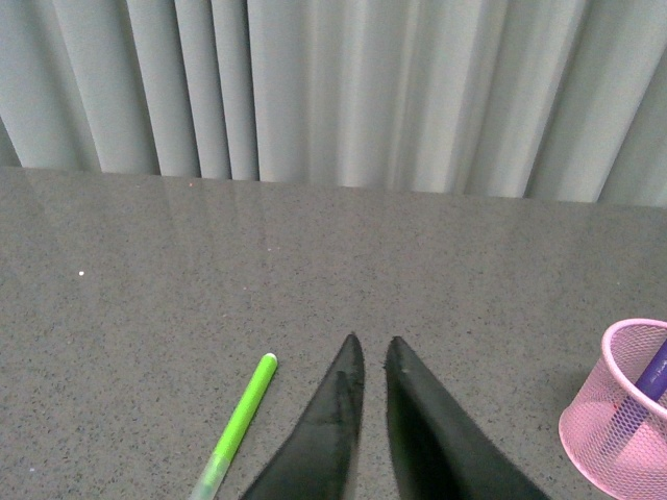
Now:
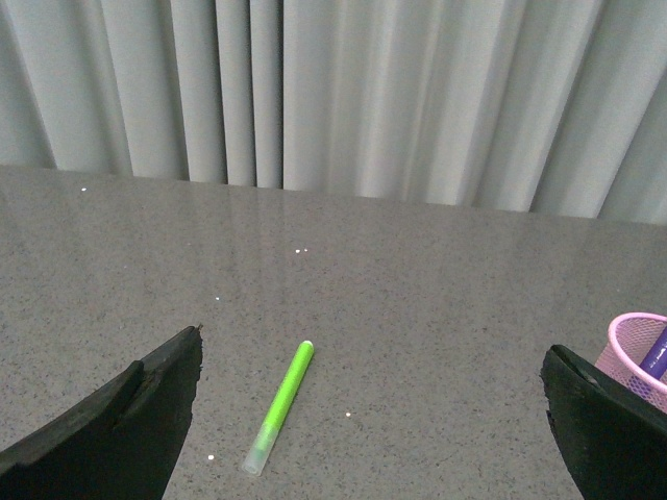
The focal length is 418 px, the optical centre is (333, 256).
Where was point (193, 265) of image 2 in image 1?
[155, 268]
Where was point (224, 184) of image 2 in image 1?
[197, 178]
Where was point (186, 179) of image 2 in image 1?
[157, 174]
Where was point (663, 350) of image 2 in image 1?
[665, 363]
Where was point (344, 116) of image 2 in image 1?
[320, 100]
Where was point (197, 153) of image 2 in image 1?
[165, 146]
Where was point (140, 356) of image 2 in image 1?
[86, 376]
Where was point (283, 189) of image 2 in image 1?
[260, 180]
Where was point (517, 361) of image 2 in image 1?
[504, 370]
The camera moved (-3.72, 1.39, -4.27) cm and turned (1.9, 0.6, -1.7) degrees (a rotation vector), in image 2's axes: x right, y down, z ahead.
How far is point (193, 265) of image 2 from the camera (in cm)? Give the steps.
In image 1: (155, 268)
Lens distortion: small
Corrected for the turn = (155, 268) rotated by (-1.9, -0.6, 1.7) degrees = (149, 277)
Disparity in x = 149 - 193 = -44 px
Pixels from centre = 149 - 333 = -184 px
Depth = (focal length × move right - pixels from centre × move ahead) / disparity = (418 × (-3.72) - (-184) × (-4.27)) / (-44) = (-1554.96 - 785.68) / (-44) = -2340.64 / (-44) = 53.2 cm
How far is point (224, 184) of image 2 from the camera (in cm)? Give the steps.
In image 1: (197, 178)
Lens distortion: small
Corrected for the turn = (197, 178) rotated by (-1.9, -0.6, 1.7) degrees = (195, 188)
Disparity in x = 195 - 224 = -29 px
Pixels from centre = 195 - 333 = -138 px
Depth = (focal length × move right - pixels from centre × move ahead) / disparity = (418 × (-3.72) - (-138) × (-4.27)) / (-29) = (-1554.96 - 589.26) / (-29) = -2144.22 / (-29) = 73.9 cm
